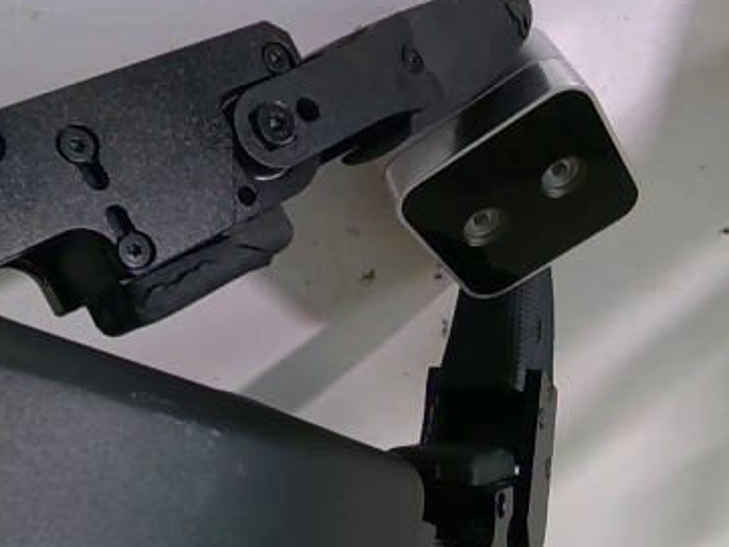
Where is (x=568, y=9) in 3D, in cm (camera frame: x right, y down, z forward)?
(3.9, -5.1, 15.3)

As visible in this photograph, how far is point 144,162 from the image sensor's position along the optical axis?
0.09 m

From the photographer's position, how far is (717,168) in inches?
7.76

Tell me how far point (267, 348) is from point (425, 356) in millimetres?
47

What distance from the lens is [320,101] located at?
99mm

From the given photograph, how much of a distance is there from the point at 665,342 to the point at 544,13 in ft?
0.45

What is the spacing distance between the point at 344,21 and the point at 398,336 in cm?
9.8

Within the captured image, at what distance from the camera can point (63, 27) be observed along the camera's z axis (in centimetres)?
13.2

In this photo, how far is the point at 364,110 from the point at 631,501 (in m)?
0.29

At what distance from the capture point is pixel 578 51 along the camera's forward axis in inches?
6.32

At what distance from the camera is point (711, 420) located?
30.5cm

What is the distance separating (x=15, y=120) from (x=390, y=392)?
17.3 cm

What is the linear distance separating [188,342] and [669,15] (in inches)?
5.22

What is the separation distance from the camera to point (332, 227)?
18.2 centimetres

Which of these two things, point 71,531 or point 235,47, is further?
point 235,47

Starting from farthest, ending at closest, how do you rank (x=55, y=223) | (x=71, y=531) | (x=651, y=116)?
(x=651, y=116)
(x=55, y=223)
(x=71, y=531)

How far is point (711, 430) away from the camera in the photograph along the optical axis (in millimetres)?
313

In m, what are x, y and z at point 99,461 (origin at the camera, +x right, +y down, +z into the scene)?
(-0.020, 0.015, 0.061)

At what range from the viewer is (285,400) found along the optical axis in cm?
22.9

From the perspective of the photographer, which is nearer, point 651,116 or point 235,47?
point 235,47

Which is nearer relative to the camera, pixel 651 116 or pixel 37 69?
pixel 37 69

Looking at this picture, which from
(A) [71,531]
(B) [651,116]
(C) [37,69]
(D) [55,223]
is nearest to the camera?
(A) [71,531]

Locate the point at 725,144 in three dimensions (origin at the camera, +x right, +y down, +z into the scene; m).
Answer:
(0.088, -0.031, 0.191)
